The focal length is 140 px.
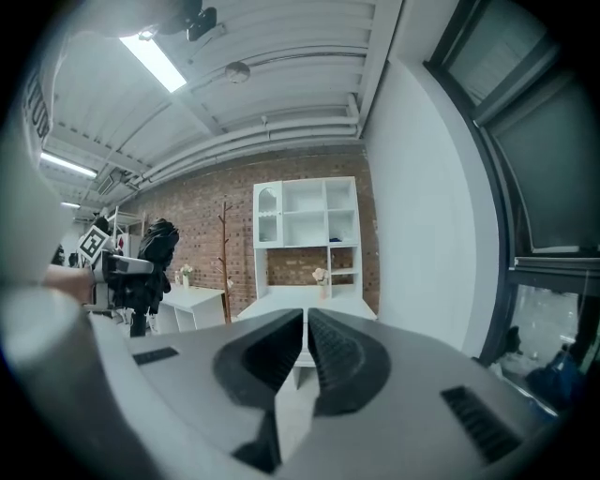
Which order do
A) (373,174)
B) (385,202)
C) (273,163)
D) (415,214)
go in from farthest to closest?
(273,163) > (373,174) > (385,202) > (415,214)

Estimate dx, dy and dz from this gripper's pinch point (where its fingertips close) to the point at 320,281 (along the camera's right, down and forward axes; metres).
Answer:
(0.136, 0.324, 1.165)

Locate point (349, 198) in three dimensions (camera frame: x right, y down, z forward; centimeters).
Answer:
(45.8, -45.0, 144.3)

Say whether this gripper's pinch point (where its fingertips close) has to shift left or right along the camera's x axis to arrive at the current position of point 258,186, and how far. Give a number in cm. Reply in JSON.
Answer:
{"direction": "left", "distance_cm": 47.3}

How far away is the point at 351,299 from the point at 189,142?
3016 mm

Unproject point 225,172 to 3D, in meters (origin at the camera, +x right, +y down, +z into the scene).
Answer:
(-1.148, -0.978, 1.752)

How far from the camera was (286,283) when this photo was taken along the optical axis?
1587 millimetres

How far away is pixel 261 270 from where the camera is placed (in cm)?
140.6

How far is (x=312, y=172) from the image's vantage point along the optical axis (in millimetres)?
1630

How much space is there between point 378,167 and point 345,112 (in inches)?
34.20

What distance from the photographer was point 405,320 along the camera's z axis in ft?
3.09

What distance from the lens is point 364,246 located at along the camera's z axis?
5.055 ft

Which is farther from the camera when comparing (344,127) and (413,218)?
(344,127)

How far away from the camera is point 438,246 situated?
0.65m

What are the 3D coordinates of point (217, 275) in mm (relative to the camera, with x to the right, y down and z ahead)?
(-1184, 460, 1684)

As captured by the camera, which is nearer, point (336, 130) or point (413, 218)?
point (413, 218)

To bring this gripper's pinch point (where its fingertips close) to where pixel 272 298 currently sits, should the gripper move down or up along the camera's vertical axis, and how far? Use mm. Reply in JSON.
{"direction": "down", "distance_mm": 516}

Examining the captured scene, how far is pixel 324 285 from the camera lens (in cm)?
128.9

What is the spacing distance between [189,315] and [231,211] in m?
1.30

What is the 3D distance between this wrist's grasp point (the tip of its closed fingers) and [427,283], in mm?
1036

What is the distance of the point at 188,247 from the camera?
5.748ft

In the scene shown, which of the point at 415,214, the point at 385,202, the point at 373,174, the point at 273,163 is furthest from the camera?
the point at 273,163

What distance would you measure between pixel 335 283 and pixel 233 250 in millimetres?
1287

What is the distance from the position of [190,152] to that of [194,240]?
3.955 ft

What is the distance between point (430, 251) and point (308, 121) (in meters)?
1.56

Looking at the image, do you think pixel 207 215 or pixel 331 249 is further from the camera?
pixel 207 215

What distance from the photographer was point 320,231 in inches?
59.04
